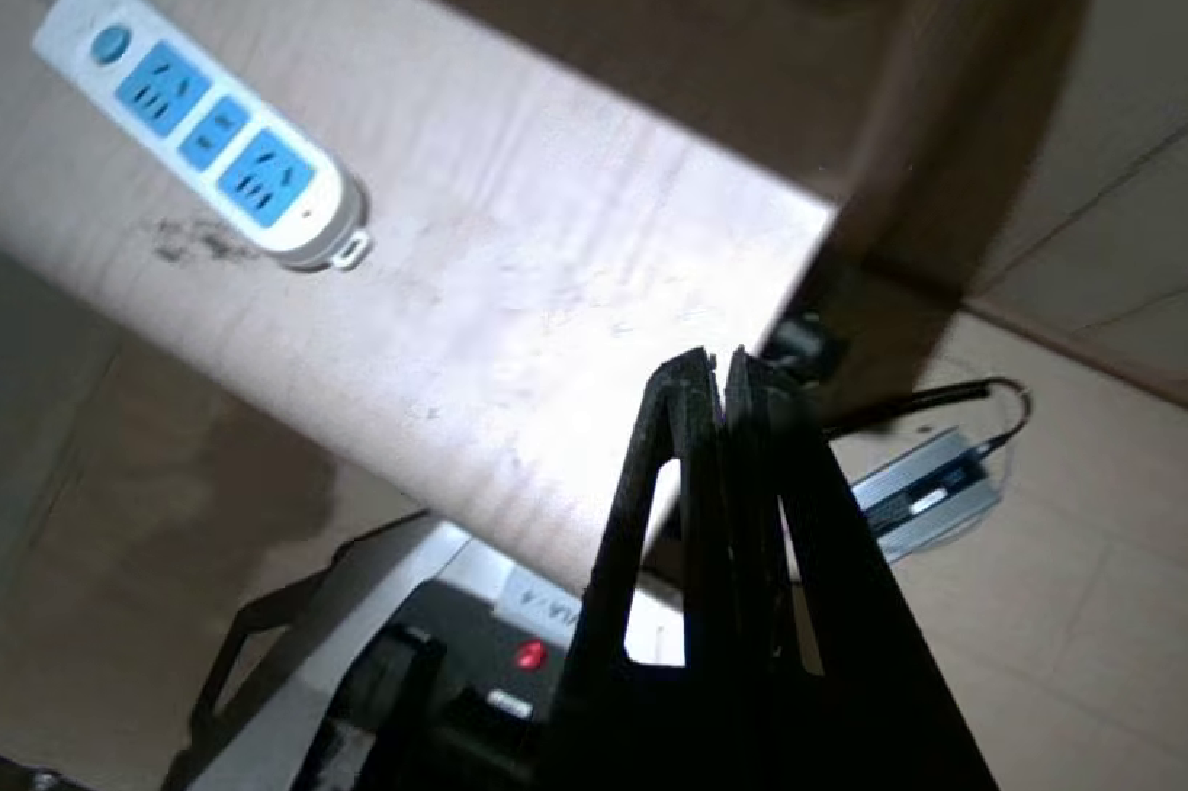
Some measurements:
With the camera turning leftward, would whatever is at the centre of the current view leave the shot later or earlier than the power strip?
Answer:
Earlier
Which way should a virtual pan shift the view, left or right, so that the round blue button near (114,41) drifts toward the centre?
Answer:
Left
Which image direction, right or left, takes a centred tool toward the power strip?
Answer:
Left
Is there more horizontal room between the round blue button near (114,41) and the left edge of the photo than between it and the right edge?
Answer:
No
